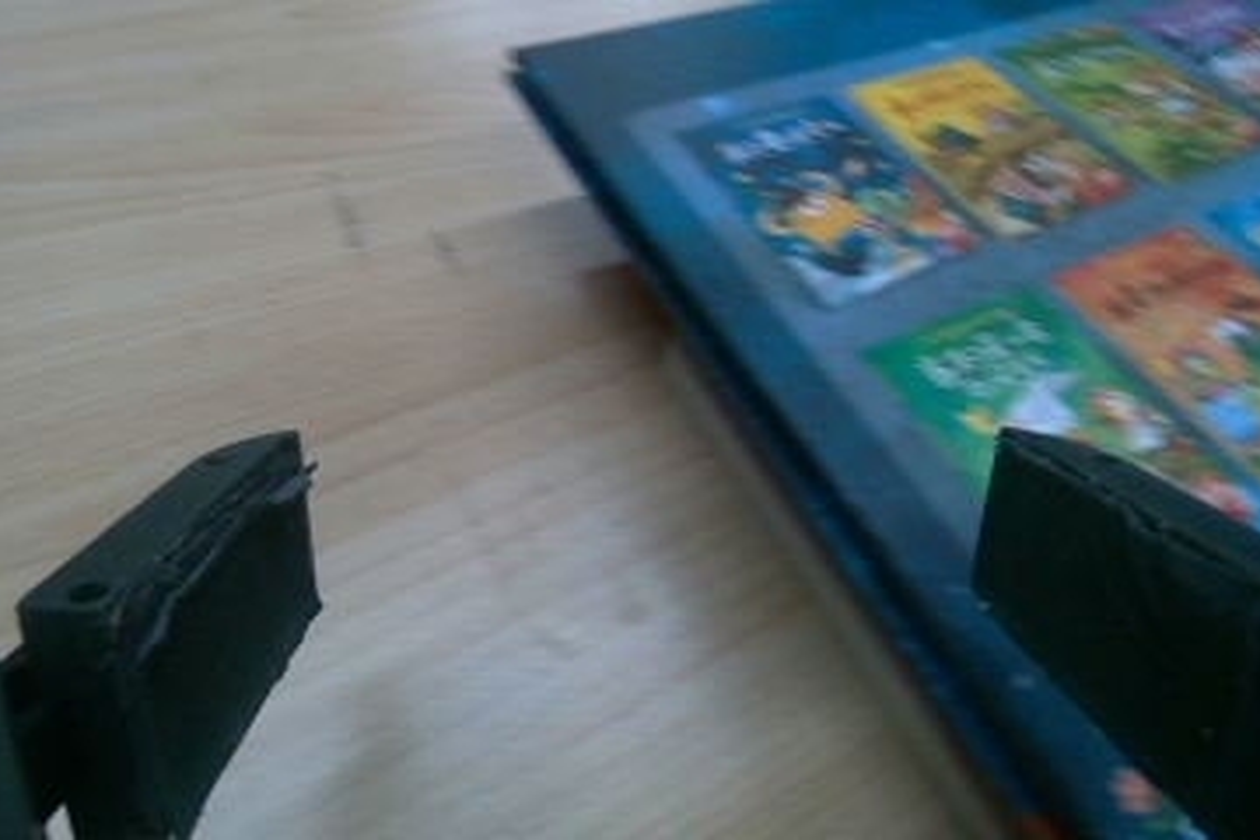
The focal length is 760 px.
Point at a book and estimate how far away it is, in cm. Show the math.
Pixel: (1146, 110)
Opposite edges: (1037, 40), (1218, 159)
Size in the image = √((1218 − 1037)² + (159 − 40)²) = 217 px
True size ≈ 5.0 cm
Depth = focal length × true size / size in the image = 760 × 5.0 / 217 = 17.5 cm
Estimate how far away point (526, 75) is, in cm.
16.9
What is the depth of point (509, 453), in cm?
16.3
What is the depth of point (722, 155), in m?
0.15
